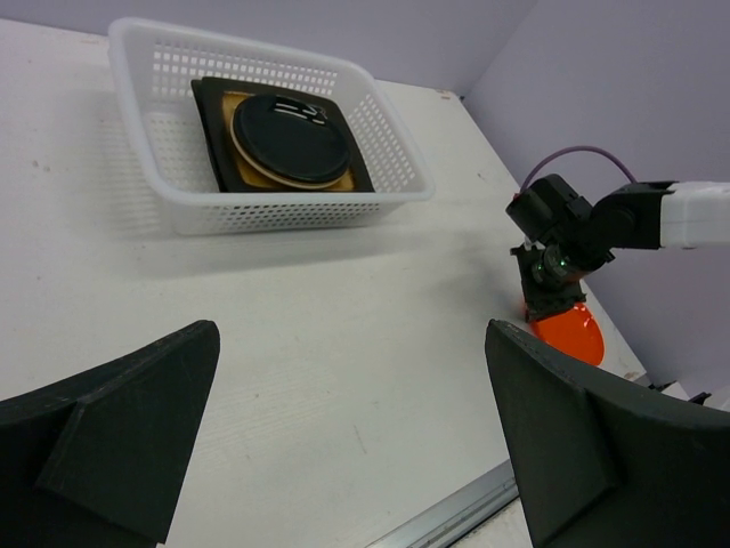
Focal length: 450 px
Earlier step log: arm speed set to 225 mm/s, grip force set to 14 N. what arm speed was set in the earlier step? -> 225 mm/s
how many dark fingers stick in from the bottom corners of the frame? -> Two
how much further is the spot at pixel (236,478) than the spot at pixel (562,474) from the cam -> 0.286 m.
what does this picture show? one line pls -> A wrist view of a white table with a basket of dark dishware and another robot arm at an orange-red dish on the right.
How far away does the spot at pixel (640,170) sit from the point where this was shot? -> 0.741 m.
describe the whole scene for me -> A white table has a white perforated plastic basket on it, holding a black round plate and a dark square piece with a tan layer between them. On the right, a second robot arm with a white and black body has its gripper at an orange-red dish near the table edge. The camera's own two dark gripper fingers show at the bottom corners.
